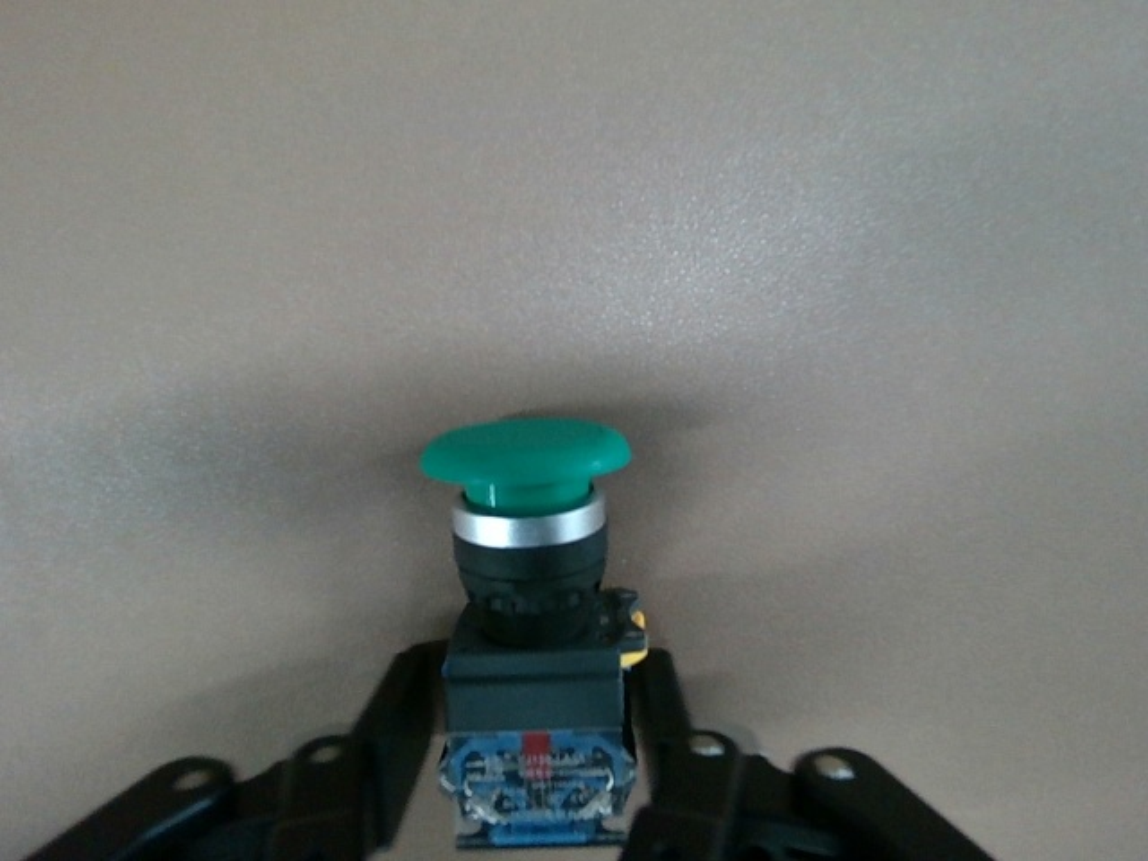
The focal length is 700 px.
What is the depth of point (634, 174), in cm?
14.0
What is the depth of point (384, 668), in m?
0.153
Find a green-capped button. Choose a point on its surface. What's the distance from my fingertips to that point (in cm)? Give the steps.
Where the fingertips would meet: at (532, 686), depth ≈ 16.4 cm
Green-capped button: at (521, 467), depth ≈ 12.4 cm
Forward = object depth - fingertip depth = 12.4 - 16.4 = -4.0 cm
Right of the fingertips ≈ 0.1 cm
Down from the fingertips ≈ -5.4 cm
Total distance = √(forward² + right² + down²) = √((-4.0)² + 0.1² + (-5.4)²) = 6.7 cm
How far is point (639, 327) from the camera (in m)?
0.144
